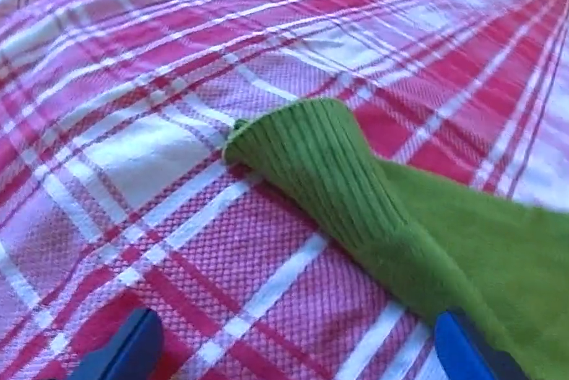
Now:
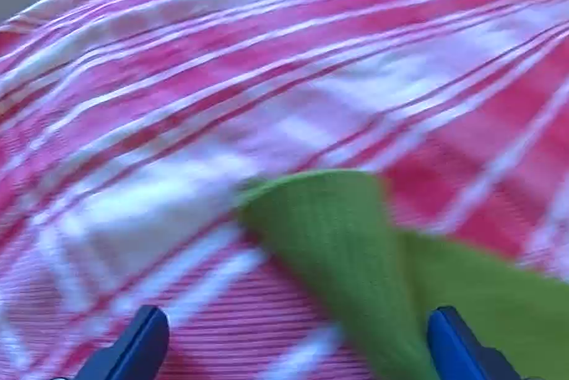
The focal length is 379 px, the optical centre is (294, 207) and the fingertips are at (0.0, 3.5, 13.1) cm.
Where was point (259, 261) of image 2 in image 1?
[251, 187]
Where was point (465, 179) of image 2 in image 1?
[418, 124]
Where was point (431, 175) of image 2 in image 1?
[388, 120]
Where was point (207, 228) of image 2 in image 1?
[201, 165]
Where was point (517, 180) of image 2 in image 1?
[463, 126]
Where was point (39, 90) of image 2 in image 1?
[22, 66]
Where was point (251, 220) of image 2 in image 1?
[240, 154]
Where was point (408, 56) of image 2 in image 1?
[357, 30]
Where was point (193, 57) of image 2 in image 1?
[168, 34]
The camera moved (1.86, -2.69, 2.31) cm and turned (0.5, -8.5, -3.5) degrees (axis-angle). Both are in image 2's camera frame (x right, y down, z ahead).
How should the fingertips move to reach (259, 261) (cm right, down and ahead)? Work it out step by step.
In image 1: (251, 187)
Lens distortion: small
With the camera's turn undone = (251, 187) rotated by (-0.5, 8.5, 3.5) degrees = (309, 190)
Disparity in y = 190 - 261 = -71 px
Pixels from centre = 190 - 207 = -17 px
Depth = (focal length * move down - pixels from centre * move ahead) / disparity = (379 * (-2.69) - (-17) * 2.31) / (-71) = (-1019.51 - (-39.27)) / (-71) = -980.24 / (-71) = 13.8 cm
Right of the camera = (x - centre x) * depth / focal length = (259 - 294) * 13.8 / 379 = -1.3 cm
Down from the camera = (y - centre y) * depth / focal length = (261 - 207) * 13.8 / 379 = 2.0 cm
Offset = (right, down, depth) - fingertips = (-1.3, 2.0, 13.8) - (0.0, 3.5, 13.1) = (-1.3, -1.5, 0.7) cm
Between the fingers? maybe
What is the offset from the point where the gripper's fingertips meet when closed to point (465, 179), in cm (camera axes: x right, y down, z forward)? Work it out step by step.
In image 1: (418, 124)
Lens distortion: significant, but it mostly cancels in the depth
With the camera's turn undone = (418, 124) rotated by (-0.5, 8.5, 3.5) degrees = (489, 132)
Disparity in y = 132 - 179 = -47 px
Pixels from centre = 132 - 207 = -75 px
Depth = (focal length * move down - pixels from centre * move ahead) / disparity = (379 * (-2.69) - (-75) * 2.31) / (-47) = (-1019.51 - (-173.25)) / (-47) = -846.26 / (-47) = 18.0 cm
Right of the camera: about 8.8 cm
Down from the camera: about -1.5 cm
Offset = (right, down, depth) - fingertips = (8.8, -1.5, 18.0) - (0.0, 3.5, 13.1) = (8.8, -5.0, 4.9) cm
Between the fingers? no
